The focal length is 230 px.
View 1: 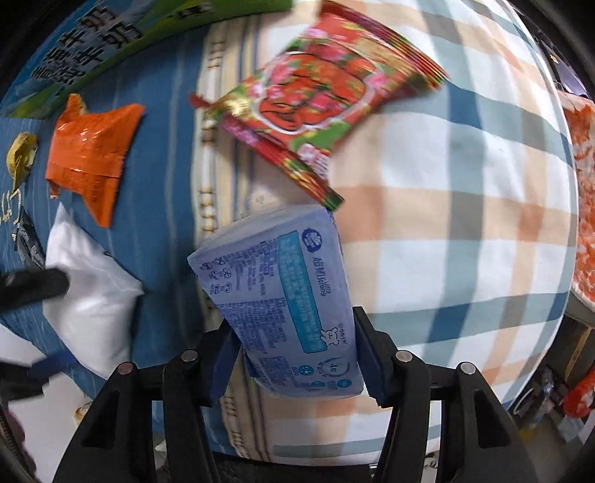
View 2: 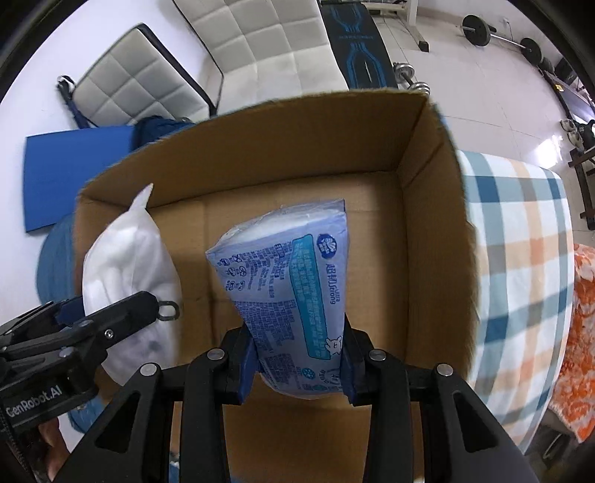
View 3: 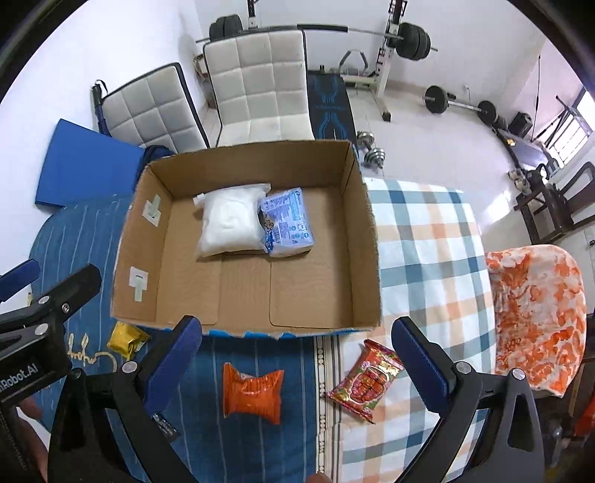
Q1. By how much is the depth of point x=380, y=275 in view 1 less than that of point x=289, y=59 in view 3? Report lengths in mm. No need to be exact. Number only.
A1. 503

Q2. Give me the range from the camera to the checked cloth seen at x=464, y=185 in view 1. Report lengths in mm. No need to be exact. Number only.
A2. 127

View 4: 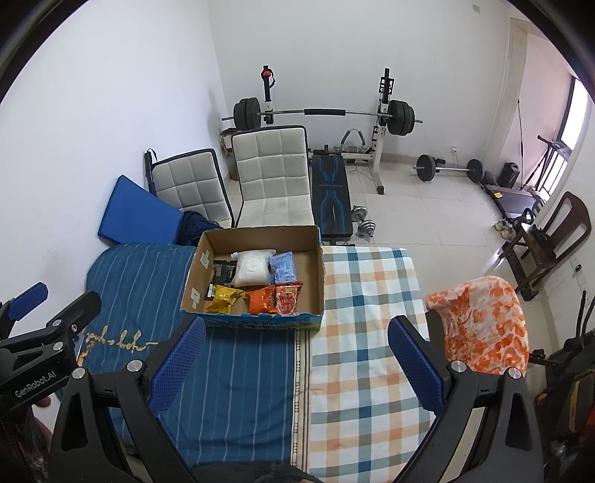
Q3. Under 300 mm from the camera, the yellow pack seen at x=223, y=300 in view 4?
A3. nope

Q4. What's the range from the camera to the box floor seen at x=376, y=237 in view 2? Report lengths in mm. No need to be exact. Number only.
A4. 193

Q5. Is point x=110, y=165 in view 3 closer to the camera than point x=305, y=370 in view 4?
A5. nope

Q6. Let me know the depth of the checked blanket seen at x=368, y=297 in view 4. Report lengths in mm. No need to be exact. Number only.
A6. 581

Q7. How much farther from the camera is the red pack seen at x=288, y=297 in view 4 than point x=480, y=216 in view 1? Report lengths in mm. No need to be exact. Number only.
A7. 431

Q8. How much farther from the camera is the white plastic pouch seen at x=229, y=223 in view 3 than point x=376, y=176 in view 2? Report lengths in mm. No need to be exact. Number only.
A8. 122

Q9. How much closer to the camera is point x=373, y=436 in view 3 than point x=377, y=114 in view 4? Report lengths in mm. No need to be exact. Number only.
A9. 1311

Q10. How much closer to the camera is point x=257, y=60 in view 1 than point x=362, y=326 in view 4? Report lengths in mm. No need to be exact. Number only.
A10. 417

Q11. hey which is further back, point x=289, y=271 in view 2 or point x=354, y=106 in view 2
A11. point x=354, y=106 in view 2

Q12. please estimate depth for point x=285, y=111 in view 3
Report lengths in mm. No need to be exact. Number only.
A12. 869

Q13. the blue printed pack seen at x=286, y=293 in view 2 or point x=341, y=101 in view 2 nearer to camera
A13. blue printed pack seen at x=286, y=293 in view 2

